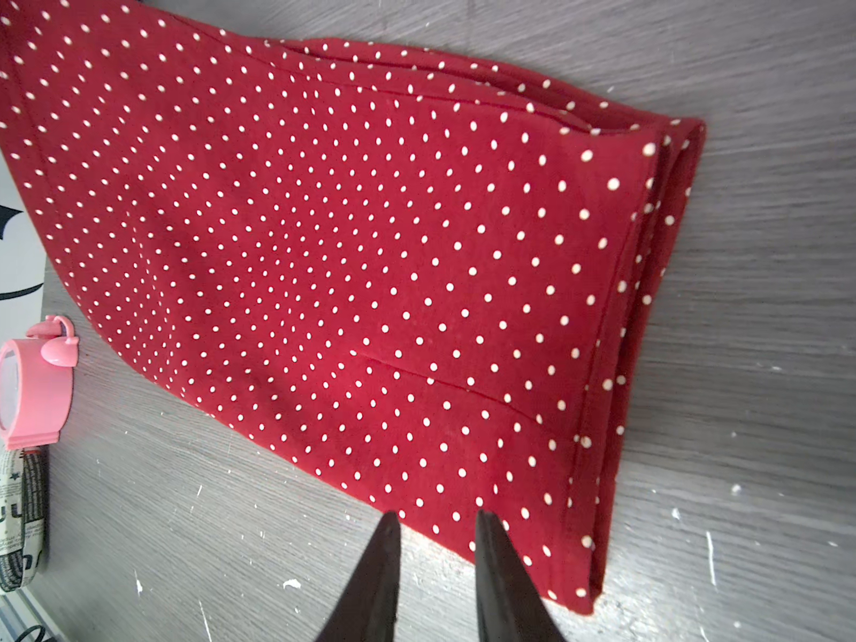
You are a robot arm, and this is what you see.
In a straight line, how far is the red cloth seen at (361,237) from the fingertips, in cm?
14.9
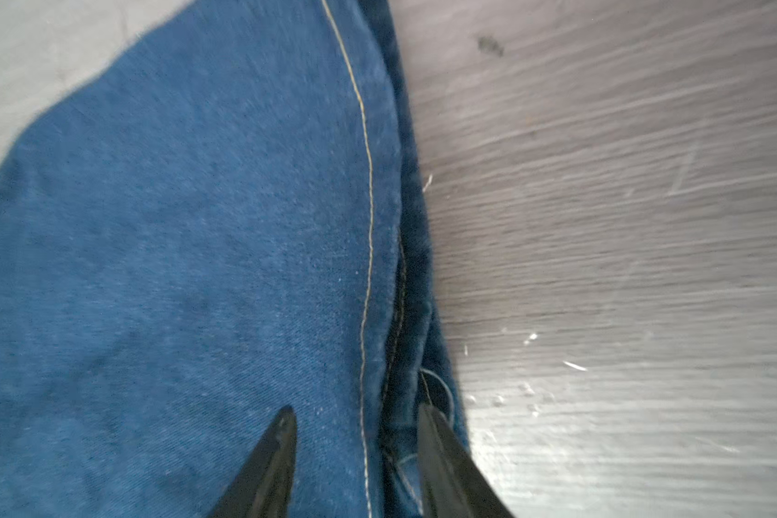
In a straight line, how far is the denim from the fingertips, in cm?
10.4
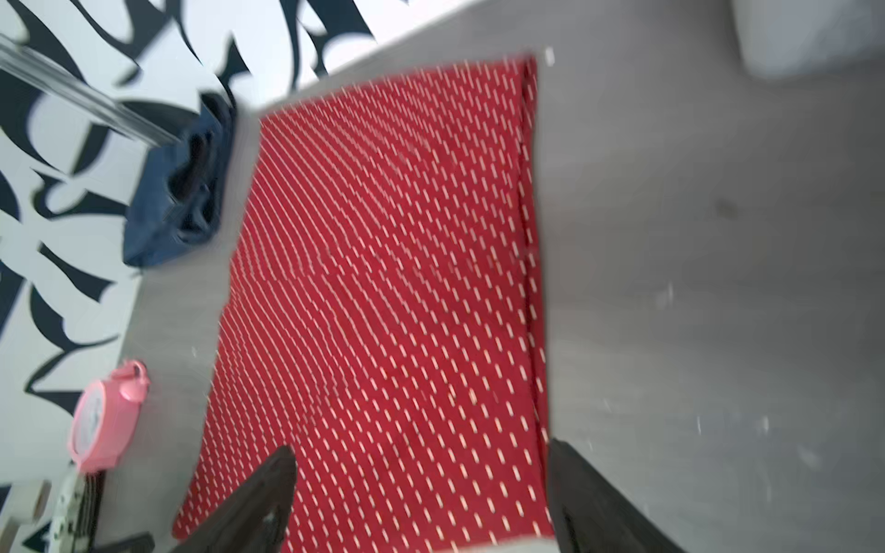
In a straight line, how far is the red cloth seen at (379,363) from the fingertips, in cm?
18.3
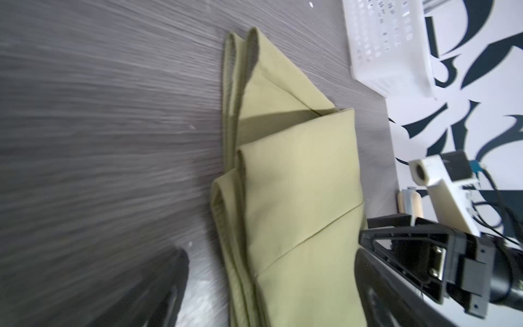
In a straight line, how far is the cloth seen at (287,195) from the fingertips, in cm?
4.6
